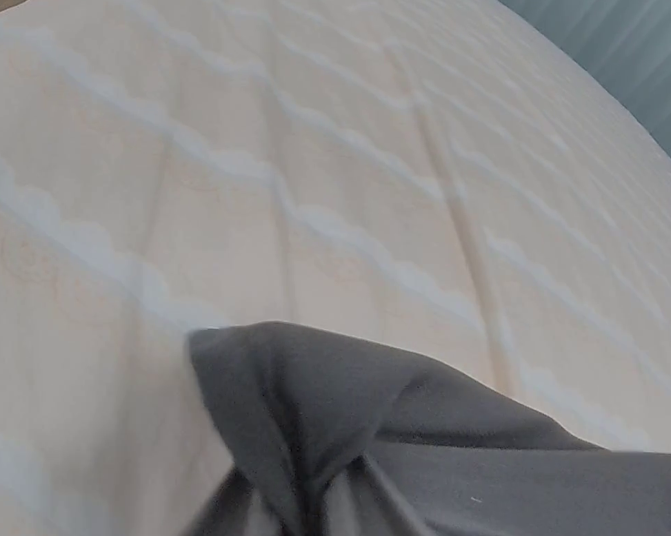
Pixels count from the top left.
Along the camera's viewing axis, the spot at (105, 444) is 0.09 meters out.
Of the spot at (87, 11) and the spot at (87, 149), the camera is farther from the spot at (87, 11).
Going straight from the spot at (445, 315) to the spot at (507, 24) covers 0.87 meters.
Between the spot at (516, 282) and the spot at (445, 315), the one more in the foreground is the spot at (445, 315).
